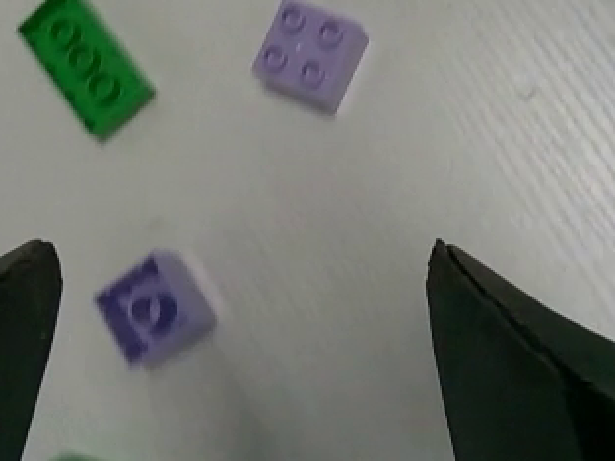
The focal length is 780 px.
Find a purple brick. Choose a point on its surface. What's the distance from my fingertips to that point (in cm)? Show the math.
Where the fingertips would meet: at (241, 263), depth ~ 14.9 cm
Purple brick: at (310, 52), depth ~ 28.1 cm
Forward = object depth - fingertip depth = 28.1 - 14.9 = 13.2 cm
Right of the fingertips ~ 1.9 cm
Down from the fingertips ~ -6.2 cm
Total distance = sqrt(forward**2 + right**2 + down**2) = sqrt(13.2**2 + 1.9**2 + (-6.2)**2) = 14.7 cm
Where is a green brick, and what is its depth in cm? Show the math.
Location: (66, 36)
Edge pixels: (56, 83), (115, 37)
Apparent span = sqrt((115 - 56)**2 + (83 - 37)**2) = 75 px
Actual span ~ 3.3 cm
Depth = focal length * actual span / apparent span = 780 * 3.3 / 75 = 34.3 cm
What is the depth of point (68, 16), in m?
0.329
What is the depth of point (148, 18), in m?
0.327
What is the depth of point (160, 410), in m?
0.303
